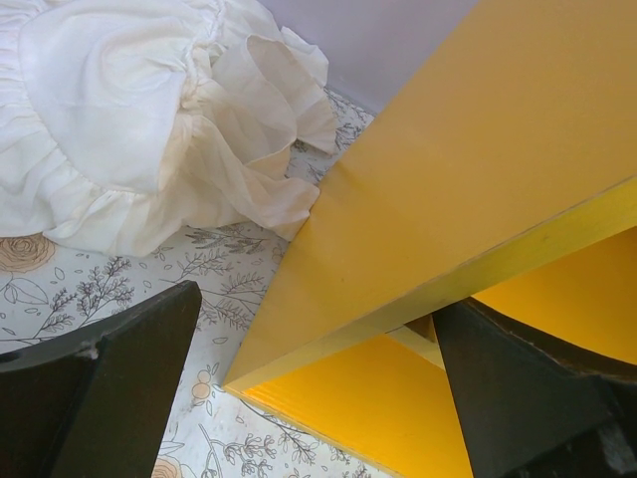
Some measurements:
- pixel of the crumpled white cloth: <129, 119>
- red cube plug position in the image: not in view
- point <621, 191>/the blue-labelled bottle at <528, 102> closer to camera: blue-labelled bottle not found
